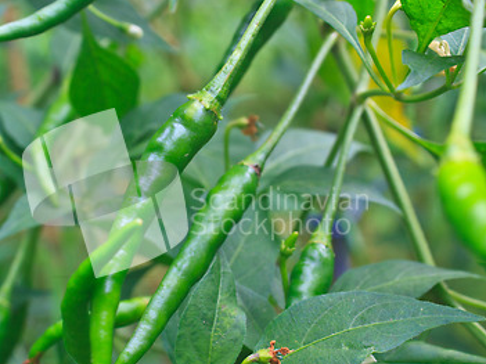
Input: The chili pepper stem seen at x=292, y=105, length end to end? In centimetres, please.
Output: roughly 4.2 cm
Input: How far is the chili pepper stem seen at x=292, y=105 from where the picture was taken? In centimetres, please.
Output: roughly 24.8 cm
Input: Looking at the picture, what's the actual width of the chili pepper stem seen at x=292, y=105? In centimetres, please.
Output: roughly 0.3 cm
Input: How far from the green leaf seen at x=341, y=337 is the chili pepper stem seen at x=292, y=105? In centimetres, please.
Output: roughly 7.0 cm
